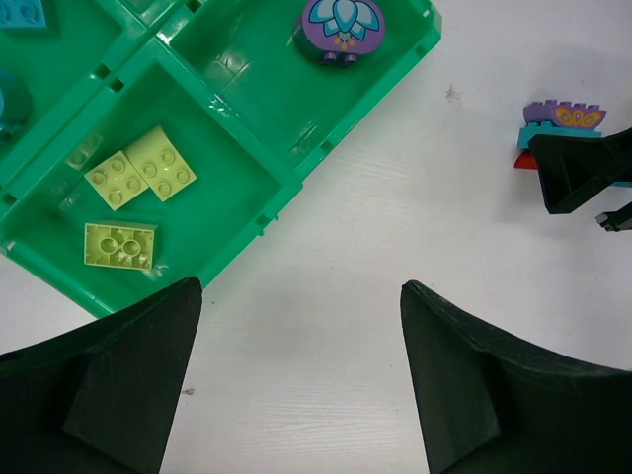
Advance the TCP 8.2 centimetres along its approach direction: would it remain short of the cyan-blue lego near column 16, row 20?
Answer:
yes
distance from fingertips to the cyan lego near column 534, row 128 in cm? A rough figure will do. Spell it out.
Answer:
thirty-one centimetres
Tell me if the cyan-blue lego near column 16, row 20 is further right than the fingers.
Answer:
no
